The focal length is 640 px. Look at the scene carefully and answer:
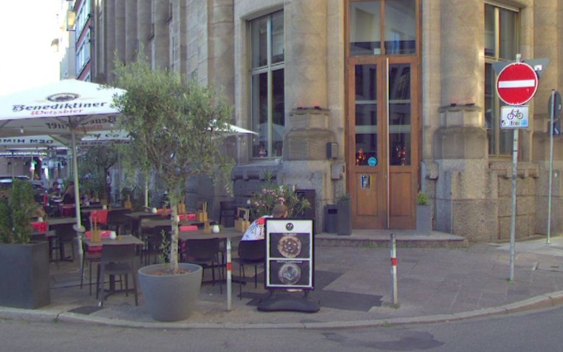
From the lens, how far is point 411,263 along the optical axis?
10858mm

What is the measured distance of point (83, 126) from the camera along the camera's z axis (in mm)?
11396

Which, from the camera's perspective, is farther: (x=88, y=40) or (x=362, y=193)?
(x=88, y=40)

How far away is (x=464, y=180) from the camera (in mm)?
13569

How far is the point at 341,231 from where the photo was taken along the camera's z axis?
13.4m

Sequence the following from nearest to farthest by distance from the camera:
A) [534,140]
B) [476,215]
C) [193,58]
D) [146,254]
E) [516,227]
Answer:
[146,254]
[476,215]
[516,227]
[534,140]
[193,58]

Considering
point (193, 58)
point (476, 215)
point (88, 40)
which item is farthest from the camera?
point (88, 40)

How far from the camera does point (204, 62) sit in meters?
17.2

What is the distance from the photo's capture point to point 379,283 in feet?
30.8

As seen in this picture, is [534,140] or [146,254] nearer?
[146,254]

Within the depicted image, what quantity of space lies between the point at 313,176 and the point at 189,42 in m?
7.71

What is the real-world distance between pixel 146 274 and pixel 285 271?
69.8 inches

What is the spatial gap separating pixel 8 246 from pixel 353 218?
745cm

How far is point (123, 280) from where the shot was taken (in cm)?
912

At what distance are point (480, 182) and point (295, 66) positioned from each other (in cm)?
467

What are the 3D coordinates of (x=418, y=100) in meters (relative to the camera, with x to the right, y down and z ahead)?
(3.02, -1.62, 14.29)

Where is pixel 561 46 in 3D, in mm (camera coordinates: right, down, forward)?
(6812, -3042, 15981)

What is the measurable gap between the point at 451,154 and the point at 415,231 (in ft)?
5.91

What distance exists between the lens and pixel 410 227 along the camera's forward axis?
46.1 feet

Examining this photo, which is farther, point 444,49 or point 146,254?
point 444,49

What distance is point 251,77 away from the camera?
16.6 m

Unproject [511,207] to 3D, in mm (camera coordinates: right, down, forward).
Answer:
(5227, 697, 14827)

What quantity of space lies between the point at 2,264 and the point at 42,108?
1986 mm
